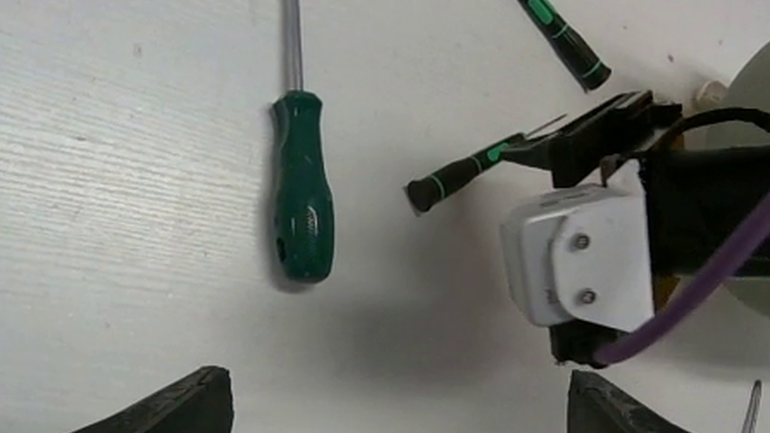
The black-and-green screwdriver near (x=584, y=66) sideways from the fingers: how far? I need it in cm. Right 11.7 cm
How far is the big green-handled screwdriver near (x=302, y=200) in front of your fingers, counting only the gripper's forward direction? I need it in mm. About 173 mm
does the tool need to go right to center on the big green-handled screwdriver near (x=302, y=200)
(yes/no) No
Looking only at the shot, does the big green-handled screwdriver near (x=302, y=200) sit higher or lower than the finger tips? Higher
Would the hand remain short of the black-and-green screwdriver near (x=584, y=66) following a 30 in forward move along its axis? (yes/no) No
